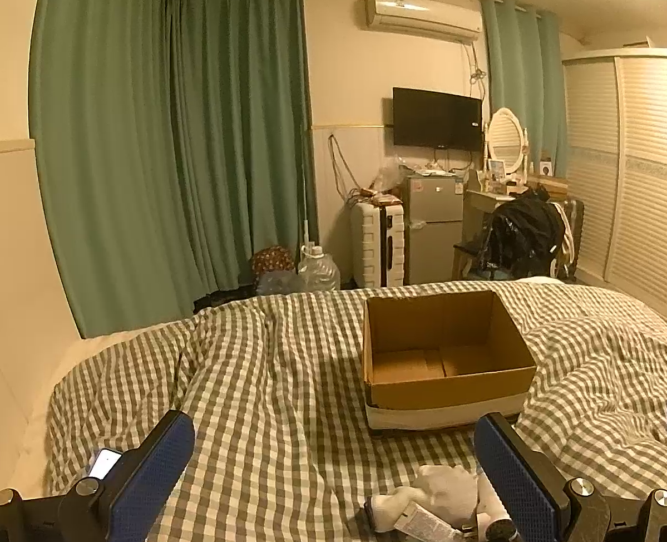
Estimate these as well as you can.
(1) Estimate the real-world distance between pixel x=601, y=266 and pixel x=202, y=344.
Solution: Approx. 305.5 cm
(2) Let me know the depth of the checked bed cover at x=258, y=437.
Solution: Approx. 35.3 cm
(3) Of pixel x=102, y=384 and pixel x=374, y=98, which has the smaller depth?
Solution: Pixel x=102, y=384
